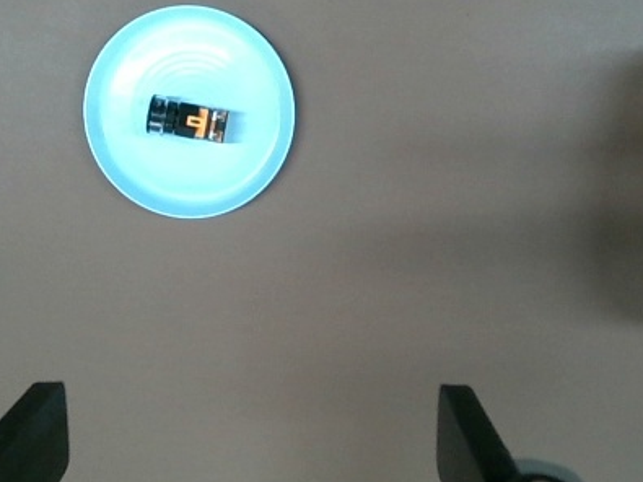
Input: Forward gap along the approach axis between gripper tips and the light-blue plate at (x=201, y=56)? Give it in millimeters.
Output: 405 millimeters
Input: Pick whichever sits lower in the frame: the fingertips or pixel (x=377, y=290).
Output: the fingertips
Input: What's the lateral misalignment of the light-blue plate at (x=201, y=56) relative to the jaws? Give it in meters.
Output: 0.070 meters left
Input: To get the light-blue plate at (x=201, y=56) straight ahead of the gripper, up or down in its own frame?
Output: up
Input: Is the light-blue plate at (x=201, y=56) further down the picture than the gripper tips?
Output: no
